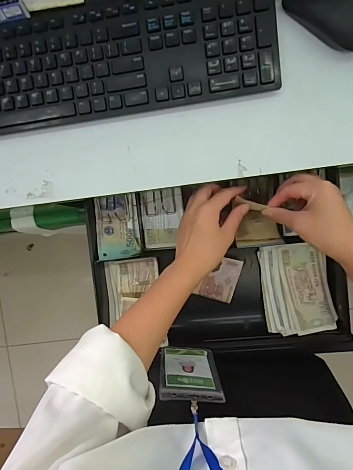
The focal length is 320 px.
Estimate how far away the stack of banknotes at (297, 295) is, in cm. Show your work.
Edge pixels: (291, 243), (303, 336)
Physical size ≈ 13.5 cm
Size in pixels = sqrt((303 - 291)^2 + (336 - 243)^2) = 94 px
Depth = focal length * physical size / size in pixels = 320 * 13.5 / 94 = 46.0 cm
